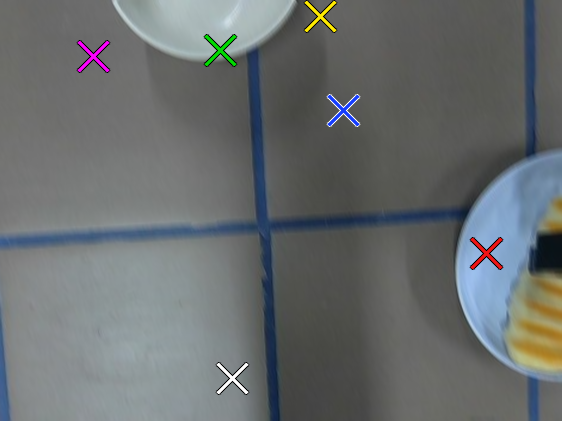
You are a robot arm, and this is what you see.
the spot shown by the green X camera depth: 452 millimeters.
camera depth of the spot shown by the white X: 489 millimeters.
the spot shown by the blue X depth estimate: 490 millimeters.
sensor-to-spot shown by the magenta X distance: 468 millimeters.
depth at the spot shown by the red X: 502 millimeters.
